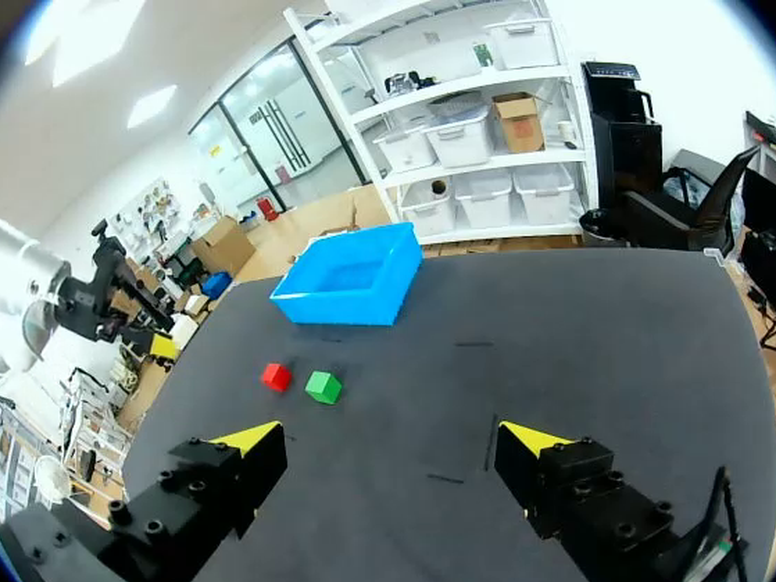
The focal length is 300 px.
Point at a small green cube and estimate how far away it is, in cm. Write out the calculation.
Location: (322, 388)
Endpoints: (310, 380), (340, 395)
Size in the image = √((340 − 310)² + (395 − 380)²) = 34 px
Real size ≈ 4.3 cm
Distance from the camera = focal length × real size / size in the image = 300 × 4.3 / 34 = 37.9 cm
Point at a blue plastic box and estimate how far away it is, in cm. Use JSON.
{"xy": [353, 277], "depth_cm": 54.6}
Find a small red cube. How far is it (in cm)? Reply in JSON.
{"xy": [275, 378], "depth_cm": 40.2}
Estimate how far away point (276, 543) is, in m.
0.245
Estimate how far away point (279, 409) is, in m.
0.390
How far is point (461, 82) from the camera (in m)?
0.911
